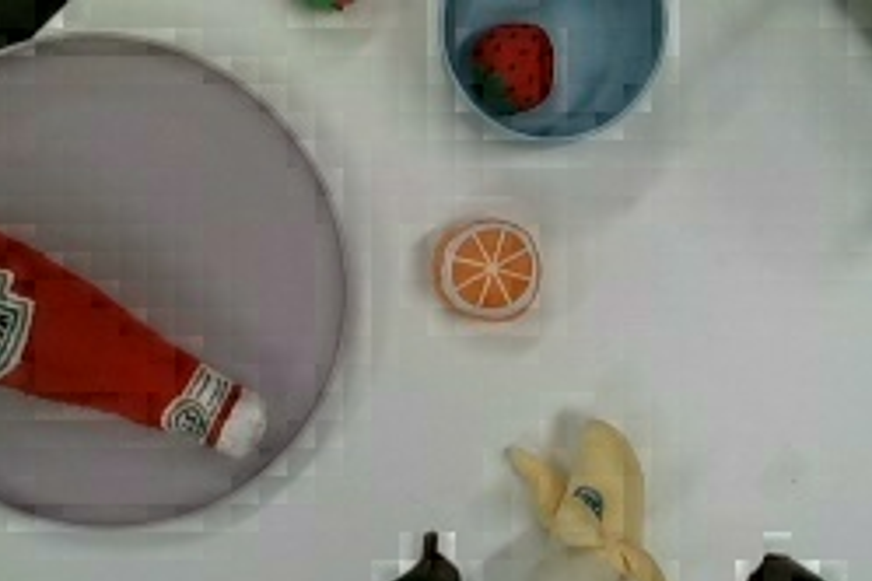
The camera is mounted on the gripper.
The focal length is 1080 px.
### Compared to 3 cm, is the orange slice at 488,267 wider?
yes

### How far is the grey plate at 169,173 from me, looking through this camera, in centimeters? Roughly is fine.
57 cm

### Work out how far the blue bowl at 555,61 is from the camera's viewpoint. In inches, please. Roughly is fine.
22 in

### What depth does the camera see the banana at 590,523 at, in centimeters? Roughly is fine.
54 cm

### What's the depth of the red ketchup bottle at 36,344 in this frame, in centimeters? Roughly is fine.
51 cm

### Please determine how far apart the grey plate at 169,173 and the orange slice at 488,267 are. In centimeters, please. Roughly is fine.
18 cm

